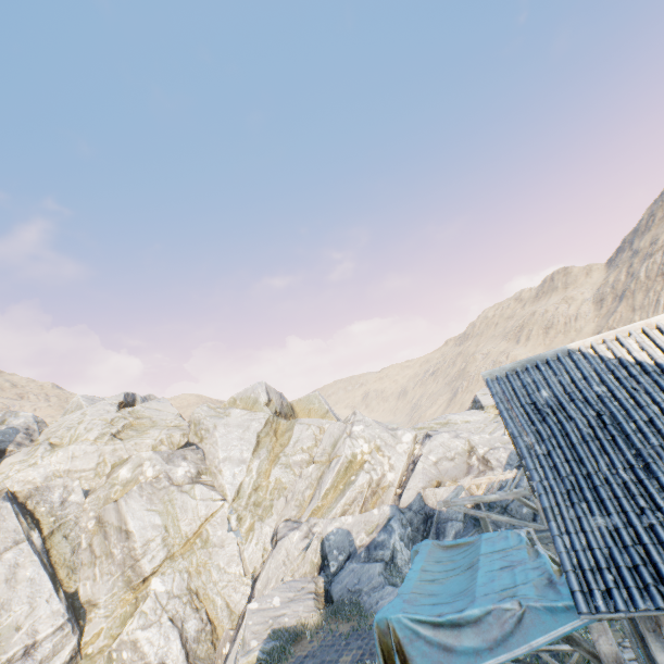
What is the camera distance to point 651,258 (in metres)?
68.6

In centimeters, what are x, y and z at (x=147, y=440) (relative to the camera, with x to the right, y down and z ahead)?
(-1437, 853, 2656)

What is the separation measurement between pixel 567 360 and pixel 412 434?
54.3 feet

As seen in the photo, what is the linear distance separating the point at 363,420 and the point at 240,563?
11231mm

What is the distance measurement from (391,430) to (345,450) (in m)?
3.62

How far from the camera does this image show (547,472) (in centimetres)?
523

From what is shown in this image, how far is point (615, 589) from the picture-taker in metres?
3.94

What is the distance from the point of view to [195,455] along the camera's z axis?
25.4m

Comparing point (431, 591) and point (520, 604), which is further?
point (431, 591)

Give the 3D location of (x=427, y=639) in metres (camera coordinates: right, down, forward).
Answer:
(1.48, 4.81, 5.36)

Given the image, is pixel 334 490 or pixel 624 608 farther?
pixel 334 490

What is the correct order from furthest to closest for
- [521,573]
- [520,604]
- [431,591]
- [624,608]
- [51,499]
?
[51,499]
[431,591]
[521,573]
[520,604]
[624,608]

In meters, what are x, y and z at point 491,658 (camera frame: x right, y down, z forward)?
(2.31, 4.74, 5.00)

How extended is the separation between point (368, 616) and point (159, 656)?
13.2m

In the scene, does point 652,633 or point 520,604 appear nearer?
point 652,633

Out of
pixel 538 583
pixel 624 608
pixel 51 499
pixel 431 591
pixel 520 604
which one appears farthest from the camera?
pixel 51 499

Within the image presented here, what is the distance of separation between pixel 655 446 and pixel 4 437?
3532 cm

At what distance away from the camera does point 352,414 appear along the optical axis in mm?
25099

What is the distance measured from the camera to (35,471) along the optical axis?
23267 millimetres

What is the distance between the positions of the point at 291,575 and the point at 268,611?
410 cm

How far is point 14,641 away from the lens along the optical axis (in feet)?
56.9

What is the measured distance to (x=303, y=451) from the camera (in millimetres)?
25605

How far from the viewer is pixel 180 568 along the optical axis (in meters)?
19.9
